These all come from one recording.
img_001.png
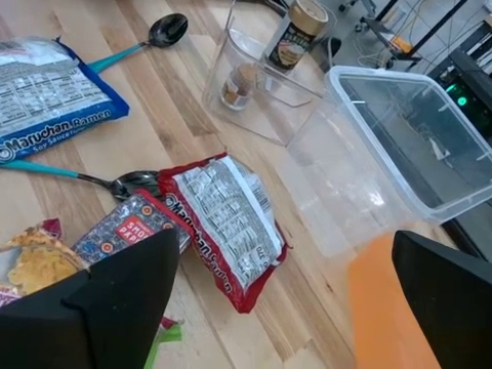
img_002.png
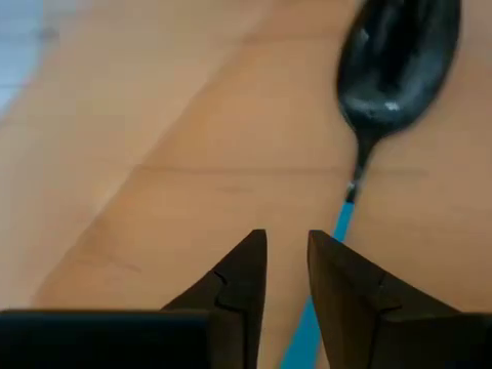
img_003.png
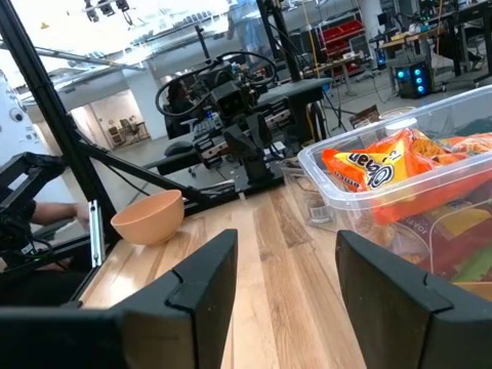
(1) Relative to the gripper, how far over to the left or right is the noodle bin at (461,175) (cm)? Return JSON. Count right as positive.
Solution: {"right_cm": 13.2}
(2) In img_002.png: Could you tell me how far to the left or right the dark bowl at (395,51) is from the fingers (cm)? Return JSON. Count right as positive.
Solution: {"right_cm": 4.2}
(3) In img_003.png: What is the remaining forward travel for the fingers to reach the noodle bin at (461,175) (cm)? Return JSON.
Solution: {"answer_cm": 12.3}
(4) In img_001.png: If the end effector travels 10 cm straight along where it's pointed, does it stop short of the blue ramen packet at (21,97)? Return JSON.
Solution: {"answer": true}
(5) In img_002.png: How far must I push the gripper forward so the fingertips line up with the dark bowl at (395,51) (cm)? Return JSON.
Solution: {"answer_cm": 4.1}
